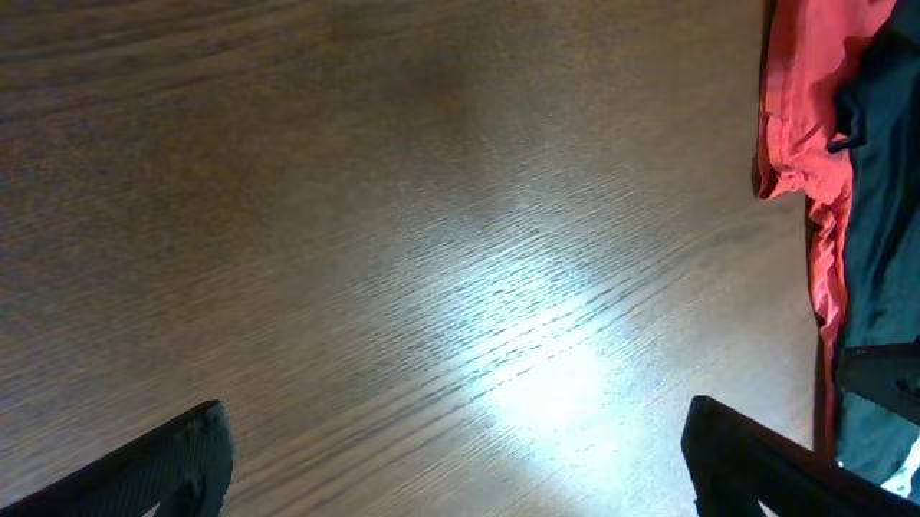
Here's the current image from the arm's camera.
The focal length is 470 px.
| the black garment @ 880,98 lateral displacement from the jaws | 24.5 centimeters right |
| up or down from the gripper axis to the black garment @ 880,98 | up |
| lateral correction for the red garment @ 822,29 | right |
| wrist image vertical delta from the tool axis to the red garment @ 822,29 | 7.4 centimeters up |
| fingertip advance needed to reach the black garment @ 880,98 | 21.5 centimeters |
